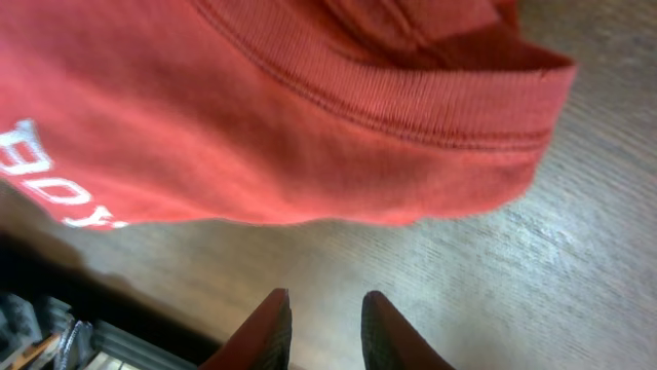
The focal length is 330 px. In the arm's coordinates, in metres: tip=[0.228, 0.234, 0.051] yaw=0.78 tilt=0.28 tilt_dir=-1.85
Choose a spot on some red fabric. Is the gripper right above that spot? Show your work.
Red fabric: pixel (249, 111)
Going straight down, the gripper lands at: (360, 189)
Offset right in the picture ≈ -0.040 m
Offset up in the picture ≈ 0.038 m
Picture right, in the arm's axes = (cos(yaw), sin(yaw)) = (cos(0.78), sin(0.78)) = (0.711, 0.703)
Picture up, in the arm's axes = (-sin(yaw), cos(yaw)) = (-0.703, 0.711)
Move = offset right · picture right + offset up · picture up = -0.040 · (0.711, 0.703) + 0.038 · (-0.703, 0.711) = (-0.055, -0.001) m
Goal = tip + move = (0.228, 0.234) + (-0.055, -0.001) = (0.173, 0.233) m
Distance to move = √((-0.055)² + (-0.001)²) = 0.055 m
Lined up (within 0.02 m)? 0.055 ≥ 0.02, so no
